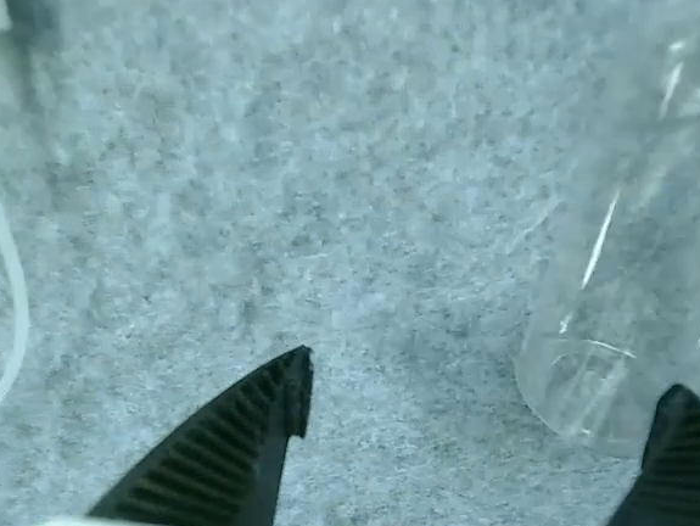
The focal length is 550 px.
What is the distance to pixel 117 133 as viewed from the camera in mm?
129

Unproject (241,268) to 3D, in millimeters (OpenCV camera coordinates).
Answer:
(-29, 1, 147)

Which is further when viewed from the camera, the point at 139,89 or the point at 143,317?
the point at 143,317

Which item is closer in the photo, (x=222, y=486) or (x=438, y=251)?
(x=222, y=486)

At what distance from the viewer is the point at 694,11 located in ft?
0.356

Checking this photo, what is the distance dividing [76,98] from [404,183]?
0.077 metres

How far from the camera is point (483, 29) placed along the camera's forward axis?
112 mm

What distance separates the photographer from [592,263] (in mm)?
140

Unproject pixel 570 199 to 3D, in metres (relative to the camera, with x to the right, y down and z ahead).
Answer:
(0.053, -0.015, 0.131)

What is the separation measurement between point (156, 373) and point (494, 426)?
107mm

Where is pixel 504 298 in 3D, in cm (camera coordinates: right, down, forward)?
(4.2, 1.0, 14.8)

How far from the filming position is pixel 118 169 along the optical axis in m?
0.134

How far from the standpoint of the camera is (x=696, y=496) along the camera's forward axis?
0.260ft

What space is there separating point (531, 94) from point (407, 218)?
4.0cm

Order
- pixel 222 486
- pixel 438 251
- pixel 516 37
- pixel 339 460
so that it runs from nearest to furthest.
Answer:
1. pixel 222 486
2. pixel 516 37
3. pixel 438 251
4. pixel 339 460

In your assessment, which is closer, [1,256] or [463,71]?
[463,71]

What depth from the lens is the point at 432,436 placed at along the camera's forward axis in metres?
0.179

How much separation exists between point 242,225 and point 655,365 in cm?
12.3

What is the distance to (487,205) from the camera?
13.3 centimetres

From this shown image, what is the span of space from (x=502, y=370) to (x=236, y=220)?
88 mm

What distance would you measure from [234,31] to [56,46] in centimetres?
3.9

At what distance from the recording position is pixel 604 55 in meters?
0.114

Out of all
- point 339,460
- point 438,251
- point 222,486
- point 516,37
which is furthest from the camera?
point 339,460
